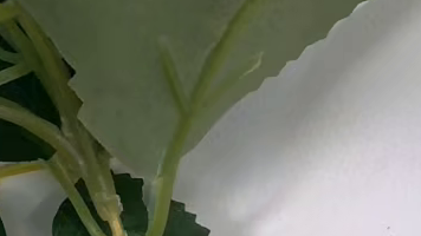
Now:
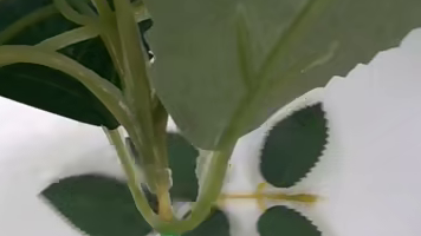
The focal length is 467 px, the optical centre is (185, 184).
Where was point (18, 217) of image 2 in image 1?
out of view
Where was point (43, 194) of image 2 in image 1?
out of view
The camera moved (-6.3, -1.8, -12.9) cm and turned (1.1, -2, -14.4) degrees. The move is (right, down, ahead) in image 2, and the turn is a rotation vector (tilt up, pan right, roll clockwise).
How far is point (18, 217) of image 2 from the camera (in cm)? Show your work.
In image 1: out of view, so can't triangulate
Depth by eye ≈ 27.1 cm
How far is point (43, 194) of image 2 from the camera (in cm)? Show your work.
In image 1: out of view, so can't triangulate
Depth by eye ≈ 26.6 cm
